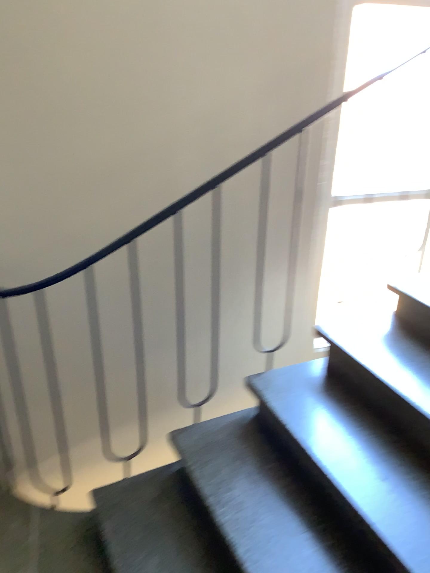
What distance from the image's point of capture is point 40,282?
1439 mm

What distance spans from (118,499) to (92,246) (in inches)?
36.7

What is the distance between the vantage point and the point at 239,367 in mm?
2297

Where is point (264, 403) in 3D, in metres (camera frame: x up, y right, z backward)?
(-0.45, 0.18, -1.75)

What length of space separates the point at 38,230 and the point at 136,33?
76cm

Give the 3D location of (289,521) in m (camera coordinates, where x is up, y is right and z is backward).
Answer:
(-0.74, 0.23, -1.45)

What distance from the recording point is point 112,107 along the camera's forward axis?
1.66m

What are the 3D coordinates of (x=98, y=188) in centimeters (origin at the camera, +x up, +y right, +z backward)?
(34, -43, -175)

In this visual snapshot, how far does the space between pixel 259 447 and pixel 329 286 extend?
0.75m

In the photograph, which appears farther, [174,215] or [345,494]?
[174,215]

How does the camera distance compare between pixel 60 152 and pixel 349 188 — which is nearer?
pixel 60 152

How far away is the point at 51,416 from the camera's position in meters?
2.06

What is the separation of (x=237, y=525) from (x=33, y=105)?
4.89ft

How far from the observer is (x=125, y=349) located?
2041 millimetres

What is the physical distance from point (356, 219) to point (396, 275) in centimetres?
29

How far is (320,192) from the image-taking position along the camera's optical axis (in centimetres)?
229

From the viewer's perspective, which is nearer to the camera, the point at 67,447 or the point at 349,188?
the point at 67,447

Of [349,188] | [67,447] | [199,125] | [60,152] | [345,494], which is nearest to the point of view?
[345,494]

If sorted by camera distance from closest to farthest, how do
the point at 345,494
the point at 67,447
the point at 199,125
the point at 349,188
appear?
the point at 345,494
the point at 199,125
the point at 67,447
the point at 349,188

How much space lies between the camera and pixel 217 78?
1.74 meters

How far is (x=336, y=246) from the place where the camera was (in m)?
1.99

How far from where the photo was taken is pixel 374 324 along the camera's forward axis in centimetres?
195

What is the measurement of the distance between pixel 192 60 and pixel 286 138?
0.43 m
